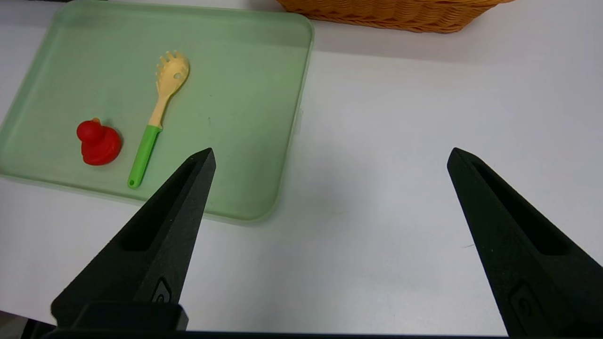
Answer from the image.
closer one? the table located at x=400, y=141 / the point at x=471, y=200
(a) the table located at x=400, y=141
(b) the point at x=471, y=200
(b) the point at x=471, y=200
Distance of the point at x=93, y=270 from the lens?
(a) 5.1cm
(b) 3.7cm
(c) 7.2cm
(c) 7.2cm
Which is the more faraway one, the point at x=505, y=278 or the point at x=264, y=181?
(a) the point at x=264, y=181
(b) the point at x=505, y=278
(a) the point at x=264, y=181
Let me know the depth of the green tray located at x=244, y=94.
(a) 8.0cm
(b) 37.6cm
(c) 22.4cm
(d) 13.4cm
(b) 37.6cm
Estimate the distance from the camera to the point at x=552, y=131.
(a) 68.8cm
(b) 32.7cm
(b) 32.7cm
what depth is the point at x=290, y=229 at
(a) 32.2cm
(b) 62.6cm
(a) 32.2cm
